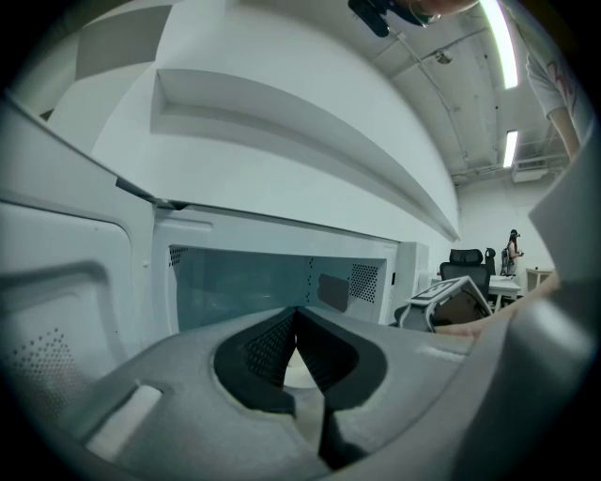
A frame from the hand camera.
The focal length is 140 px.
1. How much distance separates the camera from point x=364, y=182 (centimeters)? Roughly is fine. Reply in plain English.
It's 73 cm away.
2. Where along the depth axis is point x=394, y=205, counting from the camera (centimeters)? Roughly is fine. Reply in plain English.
I'd say 89 cm.
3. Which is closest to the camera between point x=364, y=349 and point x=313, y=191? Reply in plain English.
Point x=364, y=349 is the nearer one.
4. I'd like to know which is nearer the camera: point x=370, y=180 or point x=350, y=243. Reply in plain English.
Going with point x=350, y=243.
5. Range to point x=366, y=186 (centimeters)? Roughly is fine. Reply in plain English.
74 cm, roughly.
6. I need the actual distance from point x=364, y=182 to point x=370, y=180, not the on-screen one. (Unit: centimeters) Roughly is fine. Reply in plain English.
Best guess: 7 cm.
